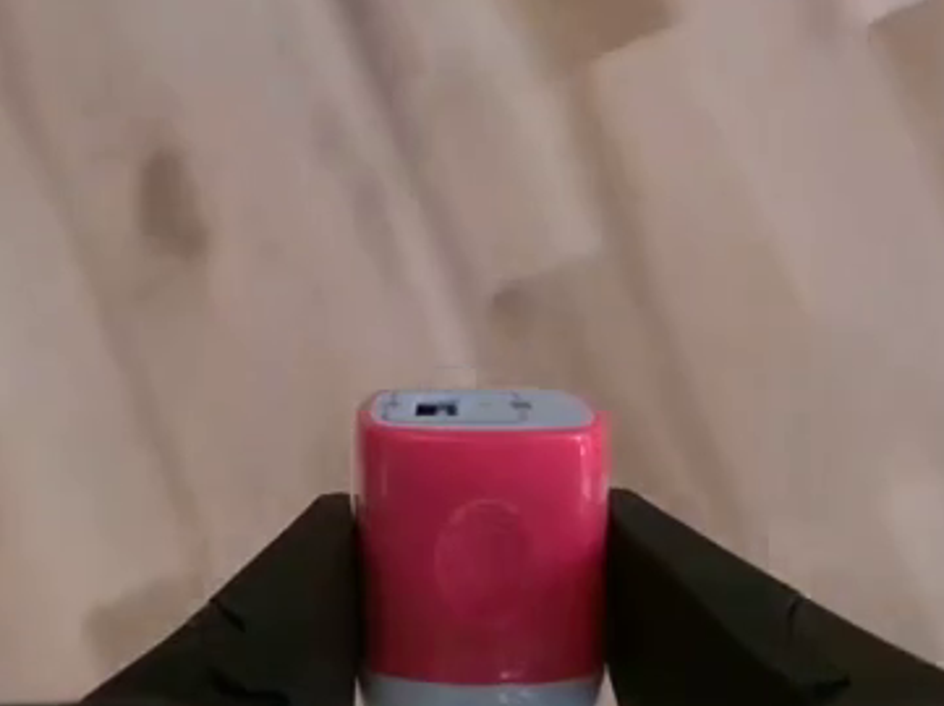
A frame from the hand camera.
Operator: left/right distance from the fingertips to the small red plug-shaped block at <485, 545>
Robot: 0.003 m left
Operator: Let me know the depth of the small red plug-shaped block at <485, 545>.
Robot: 0.090 m
